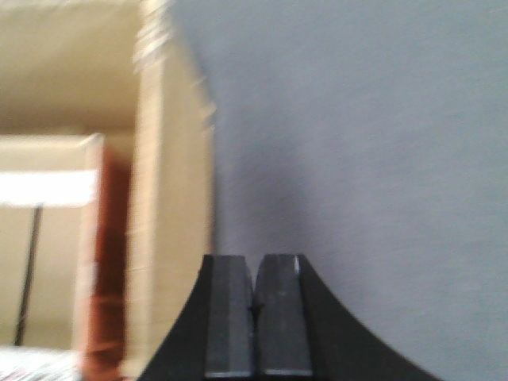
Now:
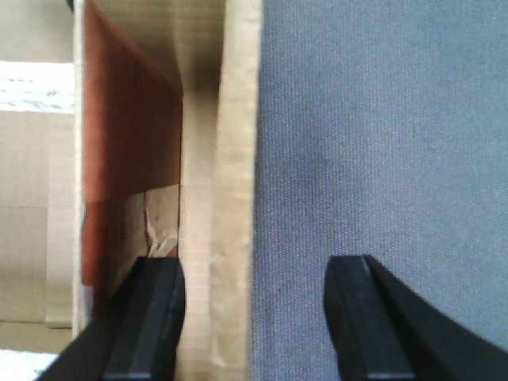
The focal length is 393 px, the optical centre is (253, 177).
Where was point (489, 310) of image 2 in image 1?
[401, 344]
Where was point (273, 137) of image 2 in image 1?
[229, 218]
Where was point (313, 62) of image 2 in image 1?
[255, 168]
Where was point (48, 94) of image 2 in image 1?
[82, 194]
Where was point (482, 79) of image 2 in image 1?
[369, 172]
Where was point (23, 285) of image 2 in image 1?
[50, 332]
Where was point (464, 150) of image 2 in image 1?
[363, 220]
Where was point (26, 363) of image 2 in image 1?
[48, 359]
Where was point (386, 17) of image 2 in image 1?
[300, 138]
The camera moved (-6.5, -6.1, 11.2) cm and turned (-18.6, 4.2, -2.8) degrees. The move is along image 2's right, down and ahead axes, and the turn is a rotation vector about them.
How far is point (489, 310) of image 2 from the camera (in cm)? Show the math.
In image 1: (401, 344)
Lens distortion: small
Without the rotation = (401, 344) rotated by (18.6, -4.2, 2.8) degrees = (354, 211)
Disparity in x = 354 - 489 = -135 px
Pixels from centre = 354 - 253 = 101 px
Depth = (focal length · move right - pixels from centre · move ahead) / disparity = (393 · (-6.5) - 101 · 11.2) / (-135) = (-2554.5 - 1131.2) / (-135) = -3685.7 / (-135) = 27.3 cm
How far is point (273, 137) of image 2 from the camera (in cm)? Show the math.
In image 1: (229, 218)
Lens distortion: small
Without the rotation = (229, 218) rotated by (18.6, -4.2, 2.8) degrees = (200, 87)
Disparity in x = 200 - 273 = -73 px
Pixels from centre = 200 - 253 = -53 px
Depth = (focal length · move right - pixels from centre · move ahead) / disparity = (393 · (-6.5) - (-53) · 11.2) / (-73) = (-2554.5 - (-593.6)) / (-73) = -1960.9 / (-73) = 26.9 cm
